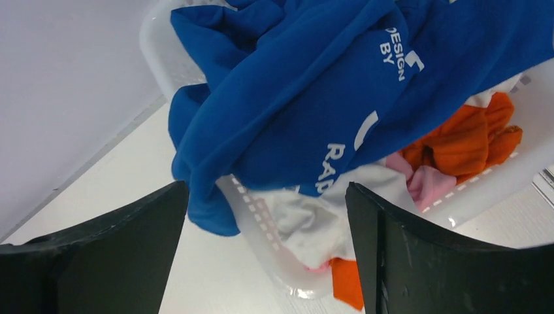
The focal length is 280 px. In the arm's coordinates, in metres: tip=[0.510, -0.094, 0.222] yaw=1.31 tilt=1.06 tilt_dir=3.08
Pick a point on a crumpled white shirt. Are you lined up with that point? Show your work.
Crumpled white shirt: at (307, 222)
Spot straight below the gripper: (282, 190)
Offset right in the picture ~ 0.004 m
Offset up in the picture ~ -0.024 m
Picture right, in the arm's axes = (cos(yaw), sin(yaw)) = (cos(1.31), sin(1.31)) = (0.258, 0.966)
Picture up, in the arm's axes = (-sin(yaw), cos(yaw)) = (-0.966, 0.258)
Move = offset right * picture right + offset up * picture up = 0.004 * (0.258, 0.966) + (-0.024) * (-0.966, 0.258) = (0.024, -0.002) m
Target = tip + move = (0.510, -0.094) + (0.024, -0.002) = (0.534, -0.096) m
Distance to move = sqrt(0.024**2 + (-0.002)**2) = 0.024 m
Lined up (within 0.02 m)? 0.024 >= 0.02, so no
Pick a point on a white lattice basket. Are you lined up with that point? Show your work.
White lattice basket: at (261, 222)
Spot straight below the gripper: (282, 190)
Offset right in the picture ~ -0.042 m
Offset up in the picture ~ -0.027 m
Picture right, in the arm's axes = (cos(yaw), sin(yaw)) = (cos(1.31), sin(1.31)) = (0.258, 0.966)
Picture up, in the arm's axes = (-sin(yaw), cos(yaw)) = (-0.966, 0.258)
Move = offset right * picture right + offset up * picture up = -0.042 * (0.258, 0.966) + (-0.027) * (-0.966, 0.258) = (0.015, -0.048) m
Target = tip + move = (0.510, -0.094) + (0.015, -0.048) = (0.525, -0.142) m
Distance to move = sqrt(0.015**2 + (-0.048)**2) = 0.050 m
Lined up (within 0.02 m)? 0.050 >= 0.02, so no
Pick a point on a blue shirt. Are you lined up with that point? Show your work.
Blue shirt: at (294, 85)
Spot straight below the gripper: (282, 190)
Offset right in the picture ~ 0.015 m
Offset up in the picture ~ 0.060 m
Picture right, in the arm's axes = (cos(yaw), sin(yaw)) = (cos(1.31), sin(1.31)) = (0.258, 0.966)
Picture up, in the arm's axes = (-sin(yaw), cos(yaw)) = (-0.966, 0.258)
Move = offset right * picture right + offset up * picture up = 0.015 * (0.258, 0.966) + 0.060 * (-0.966, 0.258) = (-0.054, 0.030) m
Target = tip + move = (0.510, -0.094) + (-0.054, 0.030) = (0.456, -0.064) m
Distance to move = sqrt((-0.054)**2 + 0.030**2) = 0.062 m
Lined up (within 0.02 m)? 0.062 >= 0.02, so no
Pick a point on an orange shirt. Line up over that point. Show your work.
Orange shirt: at (470, 138)
Spot straight below the gripper: (282, 190)
Offset right in the picture ~ 0.128 m
Offset up in the picture ~ 0.039 m
Picture right, in the arm's axes = (cos(yaw), sin(yaw)) = (cos(1.31), sin(1.31)) = (0.258, 0.966)
Picture up, in the arm's axes = (-sin(yaw), cos(yaw)) = (-0.966, 0.258)
Move = offset right * picture right + offset up * picture up = 0.128 * (0.258, 0.966) + 0.039 * (-0.966, 0.258) = (-0.005, 0.134) m
Target = tip + move = (0.510, -0.094) + (-0.005, 0.134) = (0.505, 0.040) m
Distance to move = sqrt((-0.005)**2 + 0.134**2) = 0.134 m
Lined up before moving (within 0.02 m)? 0.134 >= 0.02, so no
